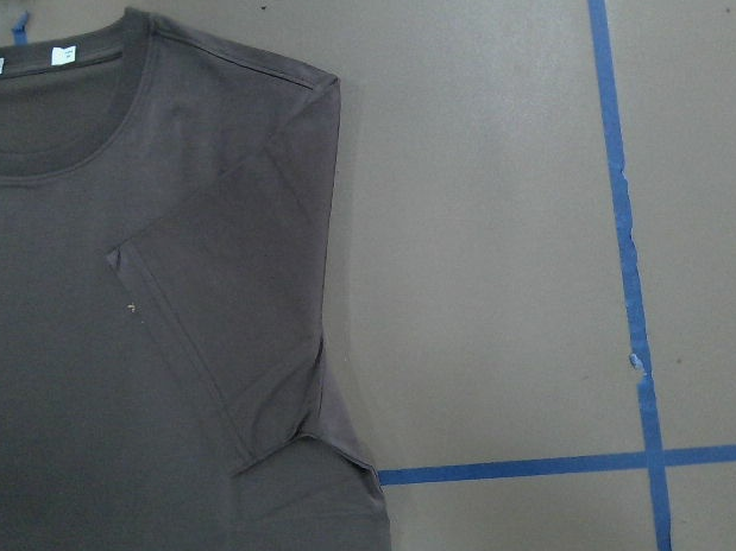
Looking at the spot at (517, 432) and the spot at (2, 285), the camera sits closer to the spot at (517, 432).
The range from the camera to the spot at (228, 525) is 36.3 cm.
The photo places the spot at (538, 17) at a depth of 35.0 cm.
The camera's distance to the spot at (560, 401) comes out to 33.8 cm.
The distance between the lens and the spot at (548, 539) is 33.6 cm.
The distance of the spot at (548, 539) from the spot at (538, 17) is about 32.8 cm.
